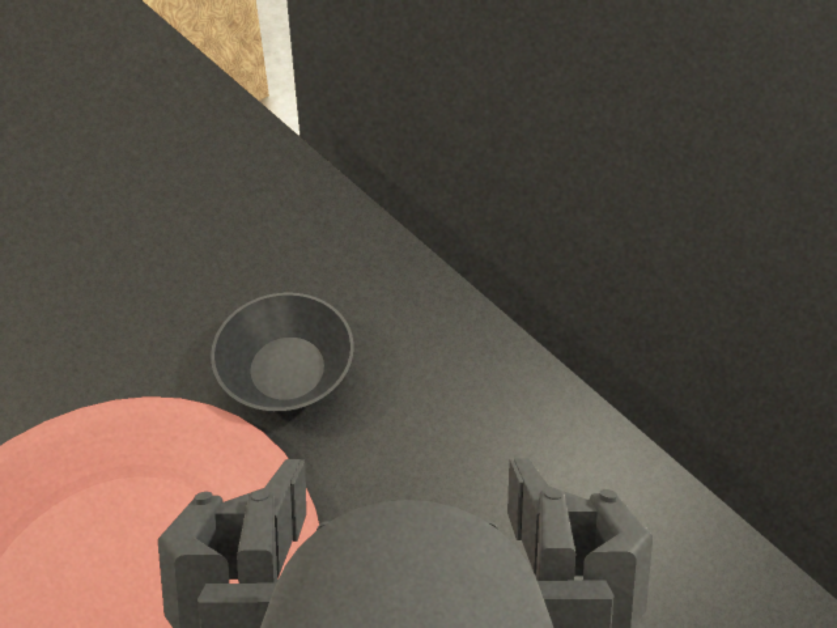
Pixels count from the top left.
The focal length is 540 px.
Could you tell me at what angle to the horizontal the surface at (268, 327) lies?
52°
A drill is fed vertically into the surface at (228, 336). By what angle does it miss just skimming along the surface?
33°
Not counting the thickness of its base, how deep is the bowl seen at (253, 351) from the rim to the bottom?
3.1 centimetres
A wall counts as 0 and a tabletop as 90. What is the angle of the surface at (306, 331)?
39°
